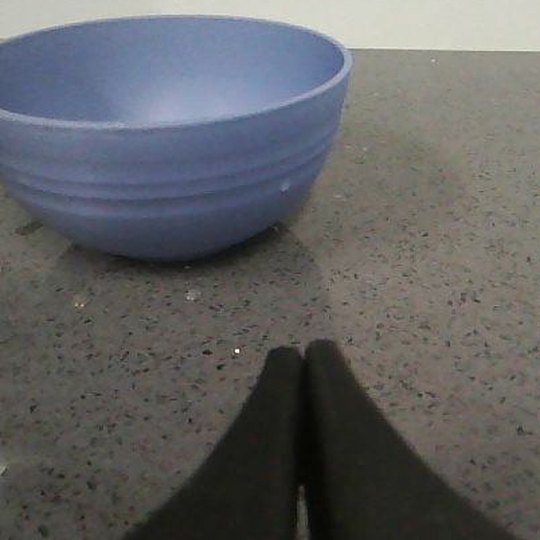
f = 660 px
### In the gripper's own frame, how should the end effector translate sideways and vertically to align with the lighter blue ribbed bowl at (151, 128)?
45 mm to the left; 27 mm up

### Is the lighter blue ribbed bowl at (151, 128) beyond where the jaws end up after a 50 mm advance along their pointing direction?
Yes

